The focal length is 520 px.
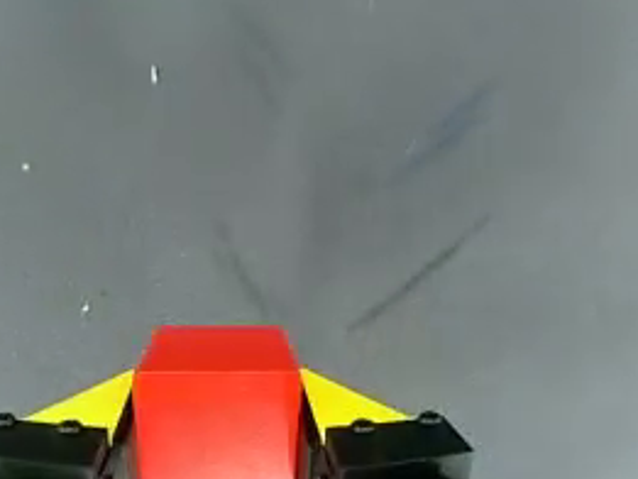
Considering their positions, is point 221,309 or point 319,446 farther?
point 221,309

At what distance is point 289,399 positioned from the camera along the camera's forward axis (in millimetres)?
91

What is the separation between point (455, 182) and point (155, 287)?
0.354 ft

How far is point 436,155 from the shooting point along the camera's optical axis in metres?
0.174

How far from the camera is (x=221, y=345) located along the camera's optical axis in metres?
0.105

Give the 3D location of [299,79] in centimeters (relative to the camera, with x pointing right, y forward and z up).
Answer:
(-0.6, 16.6, 5.3)

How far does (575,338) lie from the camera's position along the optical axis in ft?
0.612

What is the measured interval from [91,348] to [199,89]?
3.77 inches

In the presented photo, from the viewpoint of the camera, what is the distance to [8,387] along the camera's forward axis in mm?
158

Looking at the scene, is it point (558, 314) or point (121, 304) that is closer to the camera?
point (121, 304)

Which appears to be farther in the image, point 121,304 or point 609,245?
point 609,245

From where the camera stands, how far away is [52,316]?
6.26 inches

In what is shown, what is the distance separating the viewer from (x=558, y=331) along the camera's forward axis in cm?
18.5

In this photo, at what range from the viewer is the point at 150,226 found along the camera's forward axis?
16.2cm

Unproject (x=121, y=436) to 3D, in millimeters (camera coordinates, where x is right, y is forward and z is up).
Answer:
(-32, 79, -34)

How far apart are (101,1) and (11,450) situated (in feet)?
0.499

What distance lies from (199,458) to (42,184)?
0.377 feet
